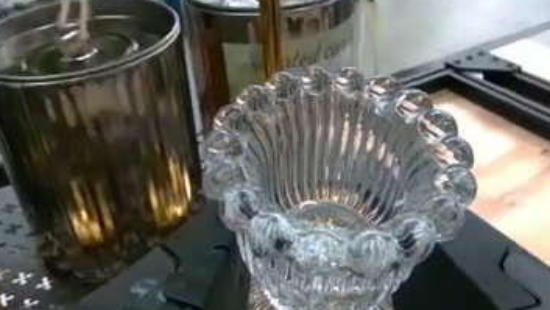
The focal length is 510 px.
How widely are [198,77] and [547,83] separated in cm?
43.0

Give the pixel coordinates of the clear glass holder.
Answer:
(337, 204)

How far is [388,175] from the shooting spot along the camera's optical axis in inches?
3.63

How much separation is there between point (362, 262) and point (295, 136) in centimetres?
2.8

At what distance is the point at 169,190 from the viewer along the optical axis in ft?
0.642

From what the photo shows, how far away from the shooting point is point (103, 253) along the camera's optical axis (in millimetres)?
201

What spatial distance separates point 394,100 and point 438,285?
1.26 inches

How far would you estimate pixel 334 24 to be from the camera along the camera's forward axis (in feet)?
0.666

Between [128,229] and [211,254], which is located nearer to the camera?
[211,254]

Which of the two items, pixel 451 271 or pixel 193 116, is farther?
pixel 193 116

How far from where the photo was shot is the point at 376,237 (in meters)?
0.079

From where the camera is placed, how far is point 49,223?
0.195 m

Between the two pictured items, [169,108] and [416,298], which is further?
[169,108]

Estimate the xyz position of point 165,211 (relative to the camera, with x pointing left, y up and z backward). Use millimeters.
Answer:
(43, -22, -199)

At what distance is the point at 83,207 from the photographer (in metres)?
0.188

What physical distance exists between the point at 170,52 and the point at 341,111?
3.80 inches

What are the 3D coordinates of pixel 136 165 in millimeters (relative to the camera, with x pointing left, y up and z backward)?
(51, -4, -184)

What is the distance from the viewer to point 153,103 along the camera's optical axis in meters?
0.175
